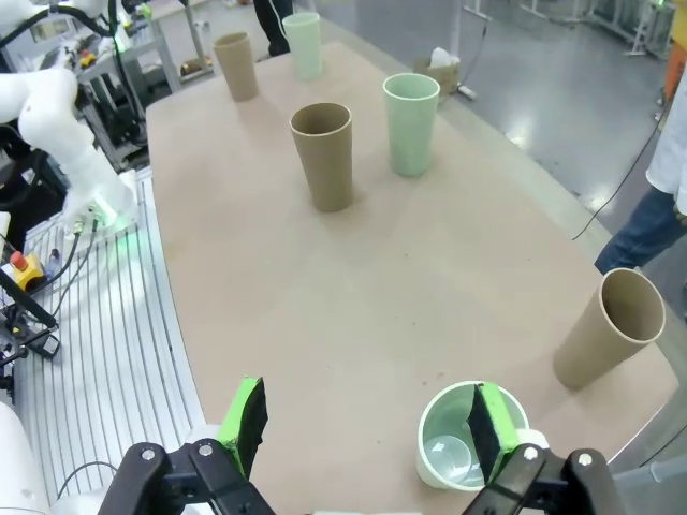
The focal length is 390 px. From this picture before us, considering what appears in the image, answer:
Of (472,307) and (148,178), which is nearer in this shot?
(472,307)

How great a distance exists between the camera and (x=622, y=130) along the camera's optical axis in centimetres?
168.3

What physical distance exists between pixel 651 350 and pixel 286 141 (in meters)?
0.733

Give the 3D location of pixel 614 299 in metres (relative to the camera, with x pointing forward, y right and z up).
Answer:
(0.352, 0.305, -0.034)

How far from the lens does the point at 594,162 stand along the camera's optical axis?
1.619 m

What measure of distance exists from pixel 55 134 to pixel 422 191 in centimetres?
69.4

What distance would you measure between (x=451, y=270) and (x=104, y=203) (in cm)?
75.4

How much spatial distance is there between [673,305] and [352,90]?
59.26 inches

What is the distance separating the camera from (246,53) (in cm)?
78.5

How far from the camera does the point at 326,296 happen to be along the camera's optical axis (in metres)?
0.537

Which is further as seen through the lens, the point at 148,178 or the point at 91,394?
the point at 148,178

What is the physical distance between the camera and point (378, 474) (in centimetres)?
39.0

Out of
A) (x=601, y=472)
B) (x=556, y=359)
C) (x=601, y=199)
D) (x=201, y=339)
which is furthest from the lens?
(x=601, y=199)

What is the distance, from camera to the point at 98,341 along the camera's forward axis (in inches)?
28.46

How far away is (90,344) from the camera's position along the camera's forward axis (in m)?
0.720

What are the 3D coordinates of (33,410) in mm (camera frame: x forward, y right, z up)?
(643, -664, -314)

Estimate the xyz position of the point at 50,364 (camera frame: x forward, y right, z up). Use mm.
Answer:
(681, -618, -209)

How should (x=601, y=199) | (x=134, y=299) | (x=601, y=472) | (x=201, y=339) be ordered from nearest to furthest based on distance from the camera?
(x=601, y=472) → (x=201, y=339) → (x=134, y=299) → (x=601, y=199)

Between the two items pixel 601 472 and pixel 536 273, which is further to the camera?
pixel 536 273

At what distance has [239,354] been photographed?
52.0 centimetres

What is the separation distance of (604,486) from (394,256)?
0.486 m

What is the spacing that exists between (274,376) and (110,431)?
42.6cm

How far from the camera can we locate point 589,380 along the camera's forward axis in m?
0.359
